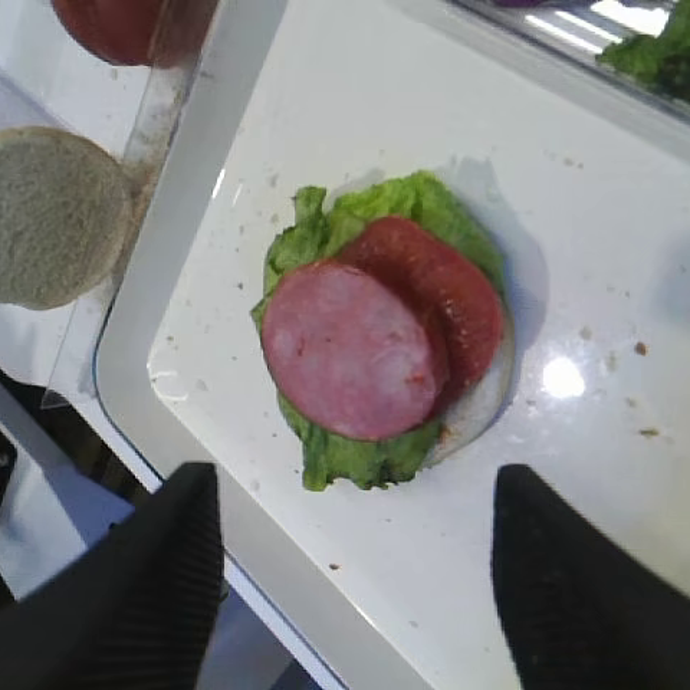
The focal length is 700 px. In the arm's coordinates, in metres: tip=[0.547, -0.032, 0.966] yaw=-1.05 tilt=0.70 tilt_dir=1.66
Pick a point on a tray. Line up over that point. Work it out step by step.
Tray: pixel (659, 245)
Spot straight below the gripper: (606, 392)
Error right in the picture ≈ 0.013 m
Error up in the picture ≈ 0.048 m
Picture right, in the arm's axes = (cos(yaw), sin(yaw)) = (cos(-1.05), sin(-1.05)) = (0.498, -0.867)
Picture up, in the arm's axes = (-sin(yaw), cos(yaw)) = (0.867, 0.498)
Move = error right × picture right + error up × picture up = 0.013 × (0.498, -0.867) + 0.048 × (0.867, 0.498) = (0.048, 0.013) m
New position = tip + move = (0.547, -0.032) + (0.048, 0.013) = (0.595, -0.019) m
Length of the move = √(0.048² + 0.013²) = 0.050 m
Lined up to begin with (within 0.02 m)? 0.050 ≥ 0.02, so no
